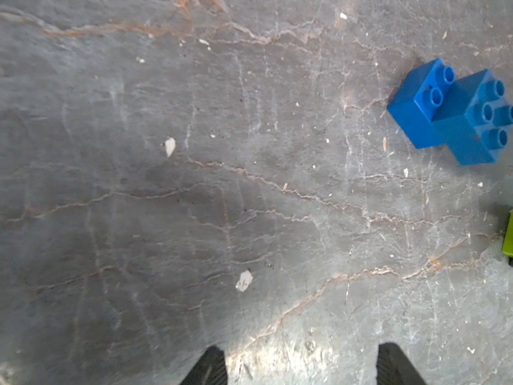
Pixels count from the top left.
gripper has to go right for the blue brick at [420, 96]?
yes
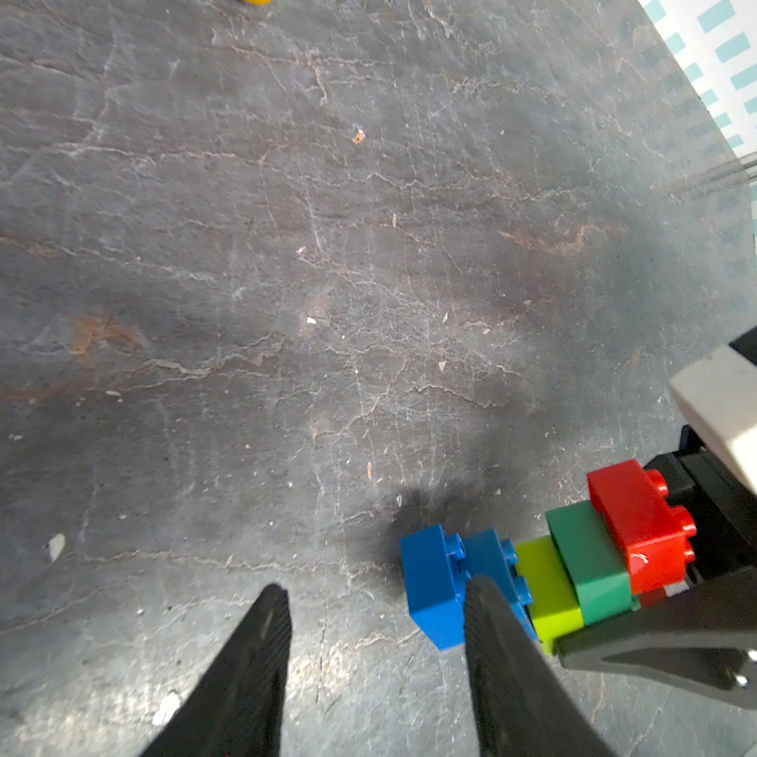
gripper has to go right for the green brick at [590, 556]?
yes
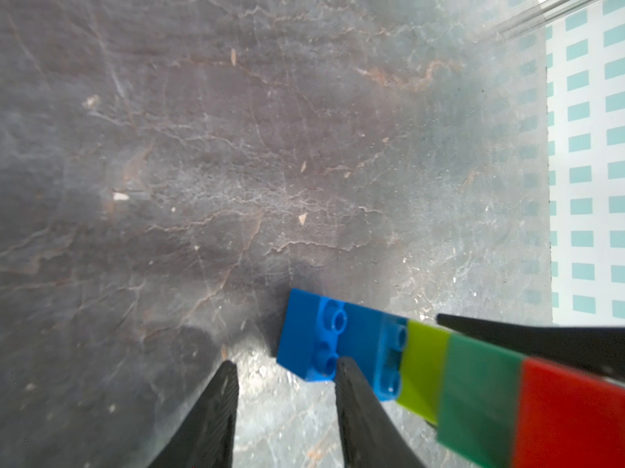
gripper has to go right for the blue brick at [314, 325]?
yes
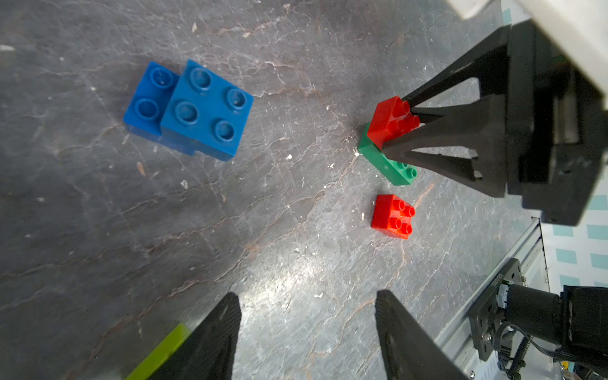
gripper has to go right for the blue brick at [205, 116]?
no
